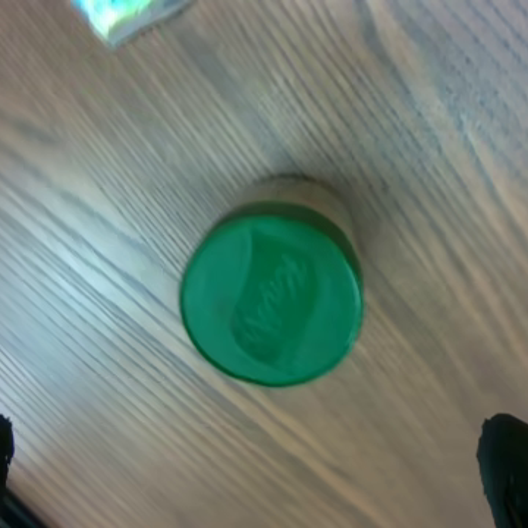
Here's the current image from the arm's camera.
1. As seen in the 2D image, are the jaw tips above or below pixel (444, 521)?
above
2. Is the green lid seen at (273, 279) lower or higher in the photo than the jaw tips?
higher
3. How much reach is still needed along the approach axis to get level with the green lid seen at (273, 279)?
~7 cm
